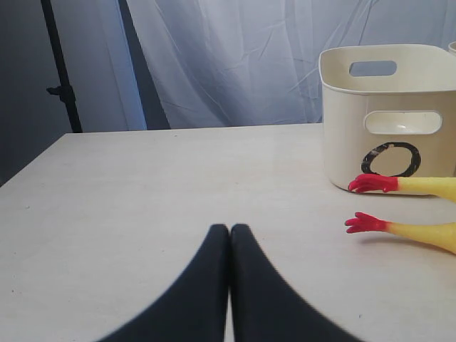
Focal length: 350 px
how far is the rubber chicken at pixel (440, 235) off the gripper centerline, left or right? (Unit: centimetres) right by 20.9 cm
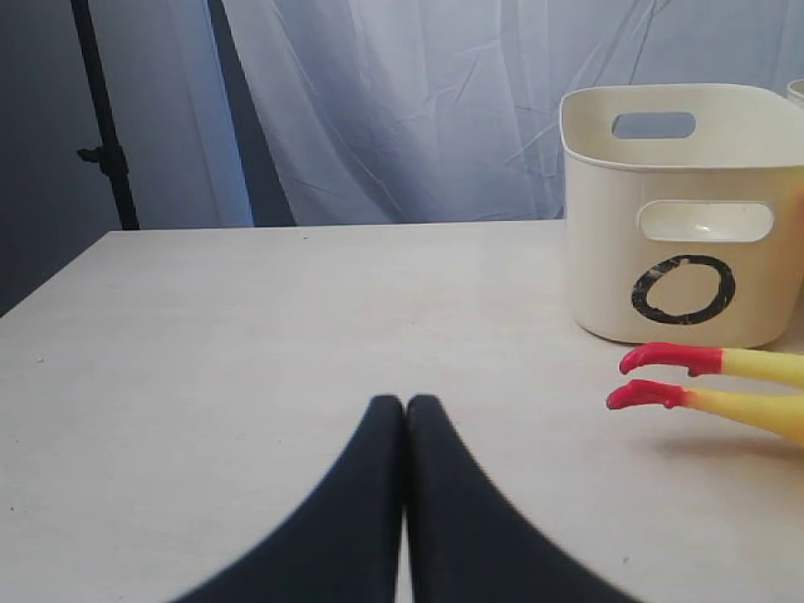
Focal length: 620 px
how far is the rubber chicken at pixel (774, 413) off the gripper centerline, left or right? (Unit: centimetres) right by 20.8 cm
